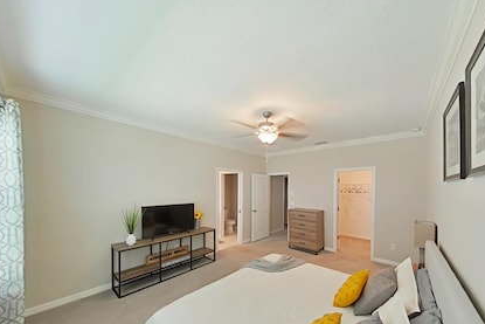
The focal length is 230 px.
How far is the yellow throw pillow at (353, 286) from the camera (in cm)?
184.6
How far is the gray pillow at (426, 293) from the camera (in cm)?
175.2
